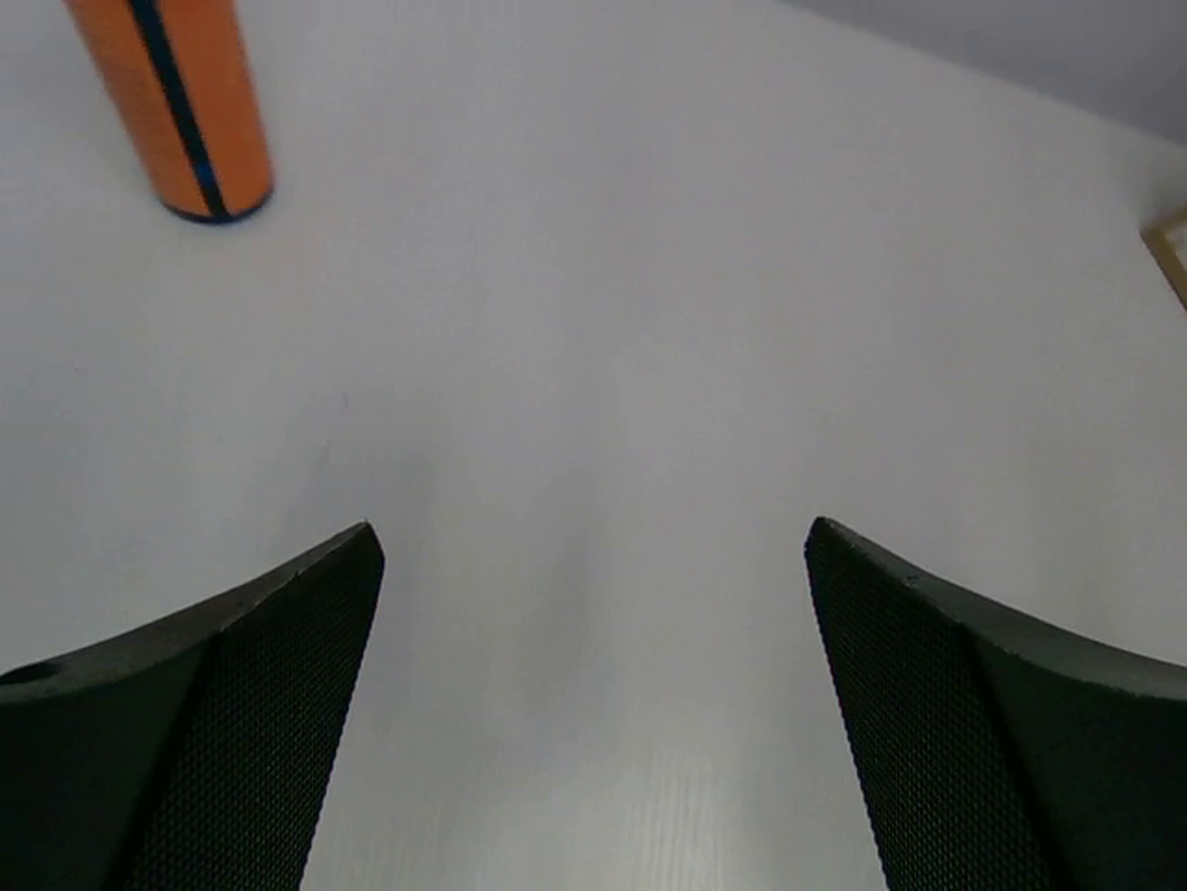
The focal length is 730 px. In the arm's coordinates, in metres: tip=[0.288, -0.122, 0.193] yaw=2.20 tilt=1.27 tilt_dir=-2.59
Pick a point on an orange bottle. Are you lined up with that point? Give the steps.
Orange bottle: pixel (171, 60)
Where the gripper would land if lowered straight down: (492, 645)
Offset right in the image ≈ -0.139 m
Offset up in the image ≈ 0.191 m
Image right, in the arm's axes = (cos(yaw), sin(yaw)) = (cos(2.20), sin(2.20)) = (-0.589, 0.808)
Image up, in the arm's axes = (-sin(yaw), cos(yaw)) = (-0.808, -0.589)
Move = offset right * image right + offset up * image up = -0.139 * (-0.589, 0.808) + 0.191 * (-0.808, -0.589) = (-0.072, -0.225) m
New position = tip + move = (0.288, -0.122) + (-0.072, -0.225) = (0.216, -0.347) m
Length of the move = sqrt((-0.072)^2 + (-0.225)^2) = 0.236 m
Lined up (within 0.02 m)? 0.236 >= 0.02, so no
